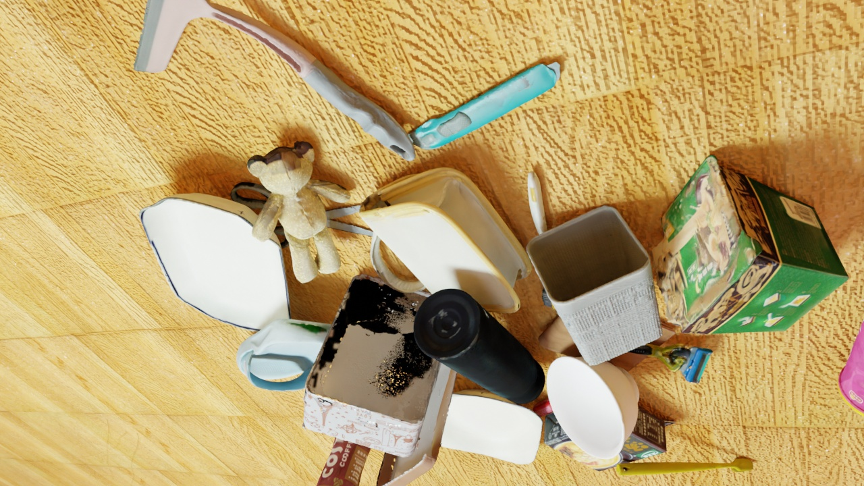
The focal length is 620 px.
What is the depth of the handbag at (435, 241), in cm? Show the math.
Opposite edges: (371, 257), (528, 257)
Real span across the view ≈ 16.2 cm
Span in pixels = 528 − 371 = 157 px
Distance = focal length × real span / span in pixels = 620 × 16.2 / 157 = 64.0 cm
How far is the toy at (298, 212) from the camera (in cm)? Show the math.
Opposite edges: (301, 141), (301, 283)
Real span across the view ≈ 14.5 cm
Span in pixels = 283 − 141 = 142 px
Distance = focal length × real span / span in pixels = 620 × 14.5 / 142 = 63.3 cm
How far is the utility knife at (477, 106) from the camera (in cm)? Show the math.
Opposite edges: (414, 145), (560, 69)
Real span across the view ≈ 13.9 cm
Span in pixels = √((560 − 414)² + (145 − 69)²) = 165 px
Distance = focal length × real span / span in pixels = 620 × 13.9 / 165 = 52.2 cm
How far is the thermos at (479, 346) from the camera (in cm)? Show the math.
Opposite edges: (418, 308), (544, 380)
Real span across the view ≈ 15.7 cm
Span in pixels = √((544 − 418)² + (380 − 308)²) = 145 px
Distance = focal length × real span / span in pixels = 620 × 15.7 / 145 = 67.1 cm
